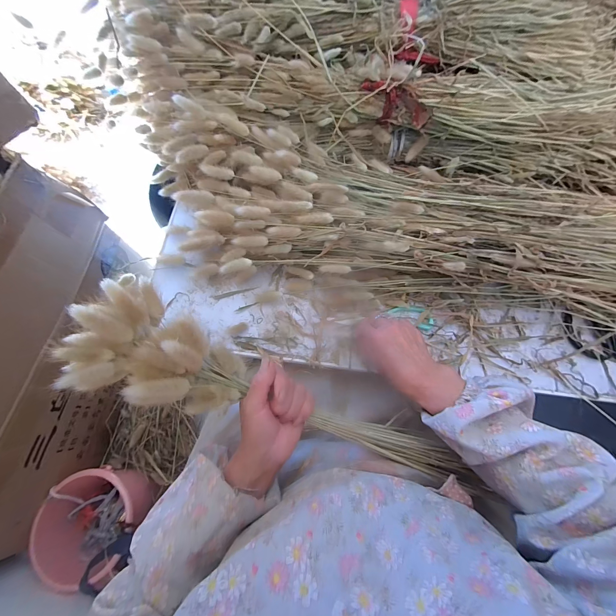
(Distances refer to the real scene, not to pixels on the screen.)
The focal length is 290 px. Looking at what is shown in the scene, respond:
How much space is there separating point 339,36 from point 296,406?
1.739 feet

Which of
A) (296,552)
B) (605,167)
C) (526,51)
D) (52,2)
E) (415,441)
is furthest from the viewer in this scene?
(52,2)

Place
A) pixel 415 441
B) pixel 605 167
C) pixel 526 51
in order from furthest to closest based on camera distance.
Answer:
pixel 605 167 > pixel 526 51 > pixel 415 441

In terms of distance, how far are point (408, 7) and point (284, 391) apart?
1.814ft

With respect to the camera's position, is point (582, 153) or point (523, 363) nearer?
point (523, 363)

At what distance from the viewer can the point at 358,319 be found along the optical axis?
1.482 ft

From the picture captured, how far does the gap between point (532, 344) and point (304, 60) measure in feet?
1.80

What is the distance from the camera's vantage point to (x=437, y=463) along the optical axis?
356mm

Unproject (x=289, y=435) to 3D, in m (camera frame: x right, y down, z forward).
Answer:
(-0.021, 0.141, 0.317)

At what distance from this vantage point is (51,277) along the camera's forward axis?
0.56 metres

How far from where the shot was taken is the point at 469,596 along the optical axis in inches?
7.34

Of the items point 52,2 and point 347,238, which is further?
point 52,2

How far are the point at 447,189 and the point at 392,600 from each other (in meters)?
0.48

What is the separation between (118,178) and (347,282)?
141.2 cm

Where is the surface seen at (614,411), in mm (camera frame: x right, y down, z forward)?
(892, 302, 834)

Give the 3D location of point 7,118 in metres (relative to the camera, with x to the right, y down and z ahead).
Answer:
(-0.501, -0.316, 0.477)

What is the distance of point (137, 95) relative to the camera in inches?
20.13

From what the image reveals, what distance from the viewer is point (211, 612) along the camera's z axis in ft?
0.59

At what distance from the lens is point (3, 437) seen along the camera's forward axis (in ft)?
1.67

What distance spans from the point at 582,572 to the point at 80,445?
0.90 metres

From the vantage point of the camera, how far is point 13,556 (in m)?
0.58

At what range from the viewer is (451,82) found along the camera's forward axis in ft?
1.33
